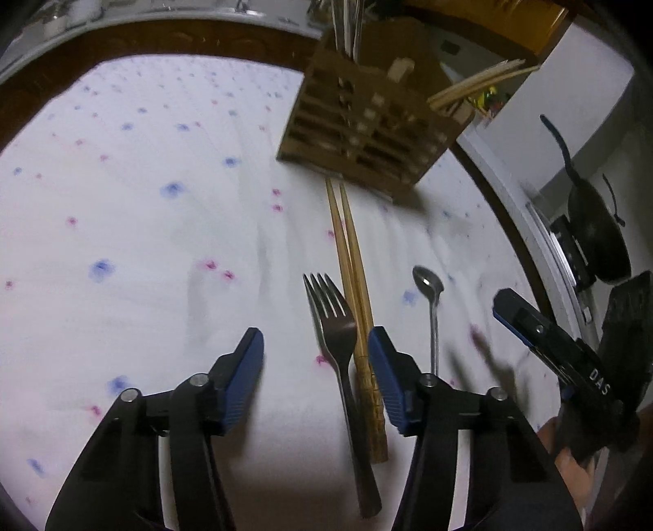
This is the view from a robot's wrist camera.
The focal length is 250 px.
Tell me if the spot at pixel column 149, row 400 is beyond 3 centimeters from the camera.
Yes
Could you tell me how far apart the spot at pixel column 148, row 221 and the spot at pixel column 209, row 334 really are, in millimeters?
Around 86 millimeters
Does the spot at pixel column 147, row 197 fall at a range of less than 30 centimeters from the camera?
Yes
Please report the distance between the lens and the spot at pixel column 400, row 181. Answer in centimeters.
Around 23.4 centimeters
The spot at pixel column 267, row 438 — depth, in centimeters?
Around 10.8 centimeters
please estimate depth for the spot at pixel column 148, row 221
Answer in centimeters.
Around 13.9 centimeters
